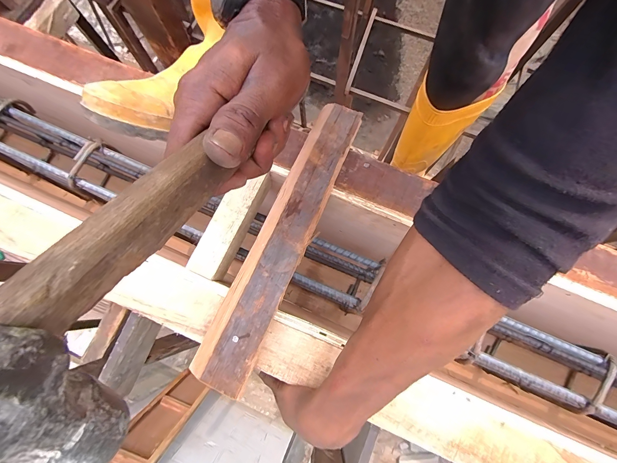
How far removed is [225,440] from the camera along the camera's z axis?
2232 millimetres

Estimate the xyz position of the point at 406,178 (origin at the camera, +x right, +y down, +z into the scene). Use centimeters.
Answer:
(12.3, -6.6, 35.8)

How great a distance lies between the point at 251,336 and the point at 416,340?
0.582 feet

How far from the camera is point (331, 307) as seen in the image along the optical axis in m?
0.608

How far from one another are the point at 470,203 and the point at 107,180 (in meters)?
0.766

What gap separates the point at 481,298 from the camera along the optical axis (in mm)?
165

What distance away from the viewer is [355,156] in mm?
366

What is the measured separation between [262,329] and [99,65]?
42.3cm

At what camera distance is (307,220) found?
1.082ft

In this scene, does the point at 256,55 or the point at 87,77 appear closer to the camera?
the point at 256,55

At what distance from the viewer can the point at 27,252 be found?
1.124ft

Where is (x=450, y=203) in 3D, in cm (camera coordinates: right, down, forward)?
(9.0, -1.8, 18.2)

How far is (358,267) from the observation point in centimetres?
50.4

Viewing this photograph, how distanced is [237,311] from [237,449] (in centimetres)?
250.2

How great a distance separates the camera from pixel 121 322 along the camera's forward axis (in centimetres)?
69.6

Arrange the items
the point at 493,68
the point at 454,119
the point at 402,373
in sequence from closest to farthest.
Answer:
the point at 402,373 → the point at 493,68 → the point at 454,119

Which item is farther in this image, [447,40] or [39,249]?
[447,40]

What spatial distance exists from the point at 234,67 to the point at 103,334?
783mm

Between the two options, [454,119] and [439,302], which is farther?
[454,119]

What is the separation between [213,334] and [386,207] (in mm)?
247

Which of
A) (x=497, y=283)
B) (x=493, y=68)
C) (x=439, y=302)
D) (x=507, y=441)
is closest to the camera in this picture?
(x=497, y=283)

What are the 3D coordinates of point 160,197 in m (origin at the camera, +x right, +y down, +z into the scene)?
(-0.062, -0.014, 0.119)

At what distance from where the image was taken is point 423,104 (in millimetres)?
473
